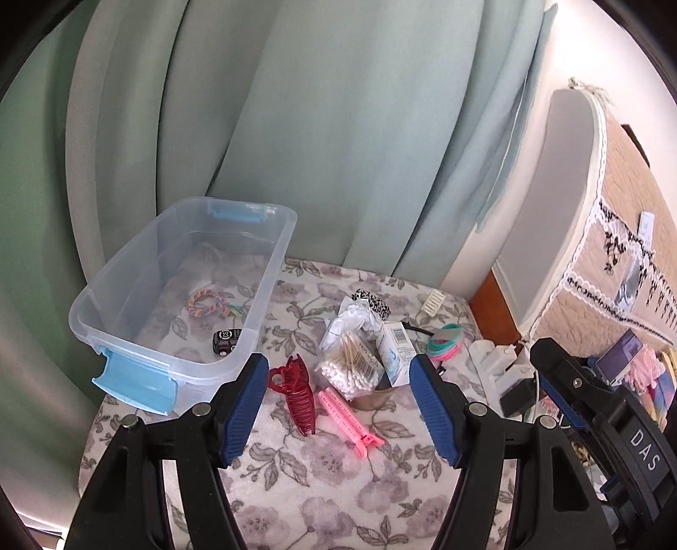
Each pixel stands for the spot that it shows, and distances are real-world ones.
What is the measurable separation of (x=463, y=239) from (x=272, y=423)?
1.631 feet

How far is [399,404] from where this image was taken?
0.35 m

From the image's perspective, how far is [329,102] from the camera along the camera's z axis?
0.31m

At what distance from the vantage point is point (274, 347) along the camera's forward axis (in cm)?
38.8

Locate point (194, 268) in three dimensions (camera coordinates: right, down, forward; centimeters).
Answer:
(-27.5, -4.1, 44.9)

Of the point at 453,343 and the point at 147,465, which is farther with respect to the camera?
the point at 453,343

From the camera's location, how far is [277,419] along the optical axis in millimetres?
298

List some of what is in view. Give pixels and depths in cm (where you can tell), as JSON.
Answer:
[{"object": "white box", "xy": [395, 353], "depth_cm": 30.1}, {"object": "small black toy car", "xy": [226, 340], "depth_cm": 34.7}, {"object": "clear plastic bin", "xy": [271, 270]}, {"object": "leopard scrunchie", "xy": [375, 303]}, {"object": "braided bracelet", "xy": [207, 301]}, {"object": "pink hair clip", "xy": [347, 416], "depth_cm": 30.2}]

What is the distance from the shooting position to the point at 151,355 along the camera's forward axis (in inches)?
6.47

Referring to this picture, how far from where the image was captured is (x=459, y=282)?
588mm

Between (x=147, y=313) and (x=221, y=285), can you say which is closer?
(x=147, y=313)

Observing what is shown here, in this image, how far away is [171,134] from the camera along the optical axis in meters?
0.30

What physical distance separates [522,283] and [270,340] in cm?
46.1

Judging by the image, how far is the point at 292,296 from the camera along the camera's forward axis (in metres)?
0.48

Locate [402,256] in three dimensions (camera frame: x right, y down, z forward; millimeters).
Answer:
(141, -70, 538)

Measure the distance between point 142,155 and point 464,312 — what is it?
0.69 meters

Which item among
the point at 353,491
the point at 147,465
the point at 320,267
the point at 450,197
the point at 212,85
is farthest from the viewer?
the point at 320,267

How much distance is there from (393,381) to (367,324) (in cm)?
8.8
